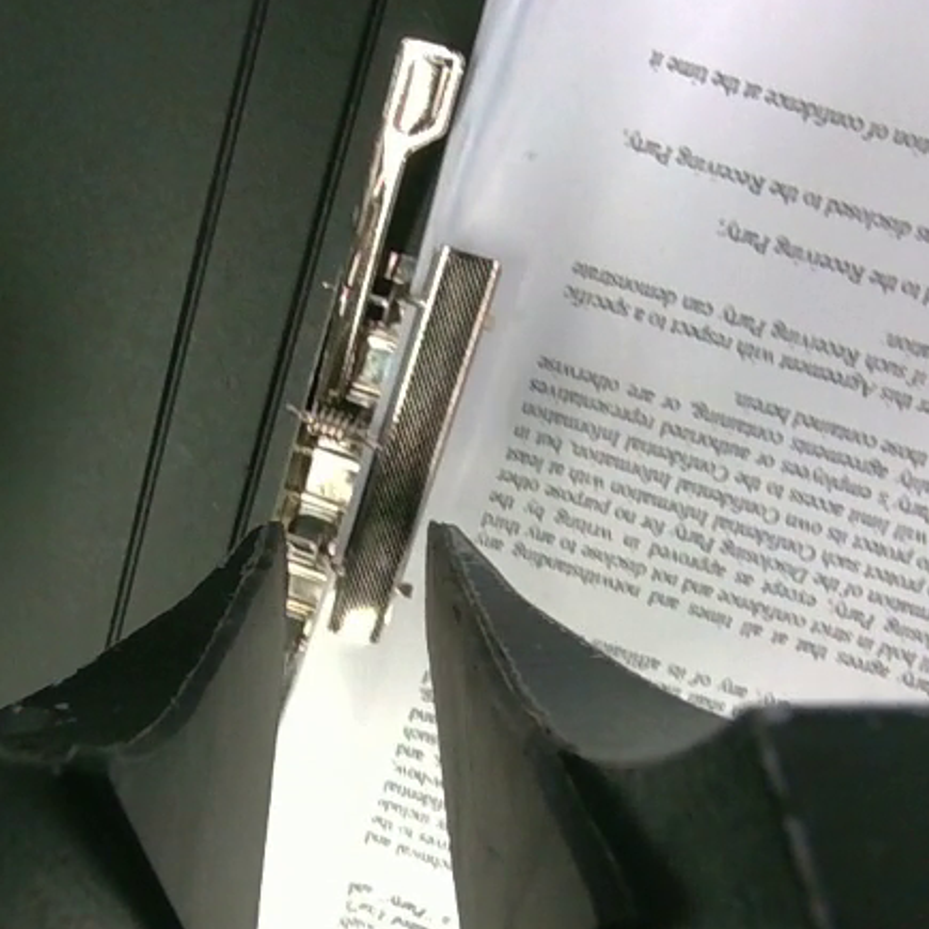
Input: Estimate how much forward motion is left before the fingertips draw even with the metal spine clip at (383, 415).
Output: about 27mm
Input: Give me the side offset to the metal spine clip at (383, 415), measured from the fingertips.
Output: right: 5mm
